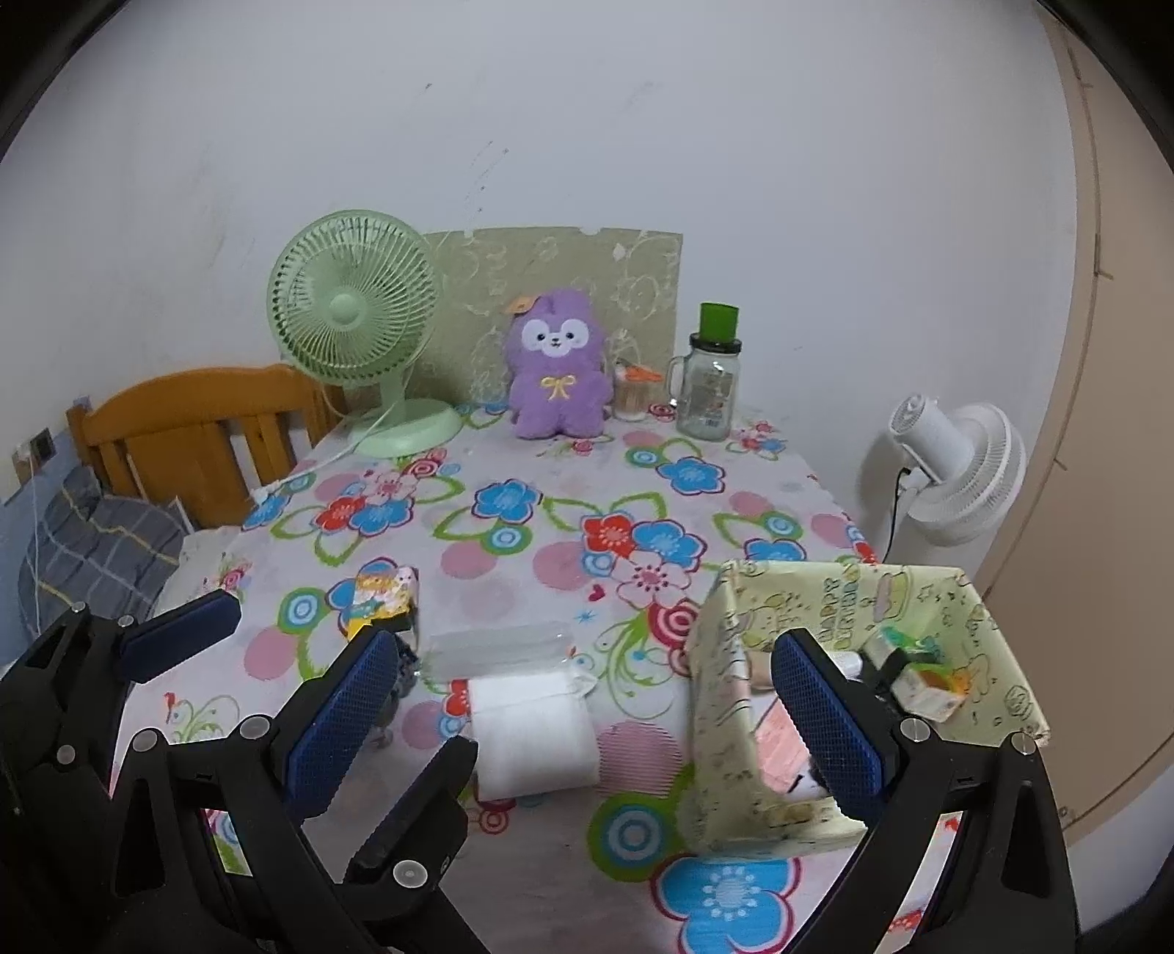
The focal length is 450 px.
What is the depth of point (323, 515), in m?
0.457
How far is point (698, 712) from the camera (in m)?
0.238
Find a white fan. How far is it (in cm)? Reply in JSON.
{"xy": [968, 455], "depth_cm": 58.4}
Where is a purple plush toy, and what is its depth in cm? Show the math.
Location: (560, 389)
Opposite edges: (509, 368), (602, 360)
Apparent size = sqrt((602 - 509)^2 + (368 - 360)^2) = 93 px
Actual size: about 13.2 cm
Depth = focal length * actual size / apparent size = 450 * 13.2 / 93 = 63.9 cm
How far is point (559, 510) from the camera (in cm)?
47.5
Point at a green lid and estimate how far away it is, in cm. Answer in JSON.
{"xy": [719, 319], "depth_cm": 54.2}
